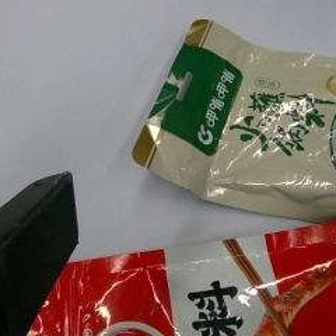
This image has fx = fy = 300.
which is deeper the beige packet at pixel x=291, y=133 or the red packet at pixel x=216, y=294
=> beige packet
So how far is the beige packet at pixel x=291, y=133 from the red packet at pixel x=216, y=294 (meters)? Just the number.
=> 0.107
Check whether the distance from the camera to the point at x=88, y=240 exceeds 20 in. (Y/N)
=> N
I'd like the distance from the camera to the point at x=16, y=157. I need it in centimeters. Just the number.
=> 22.1
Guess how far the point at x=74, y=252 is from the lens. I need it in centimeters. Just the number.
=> 18.9
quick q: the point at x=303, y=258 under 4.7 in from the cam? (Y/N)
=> N
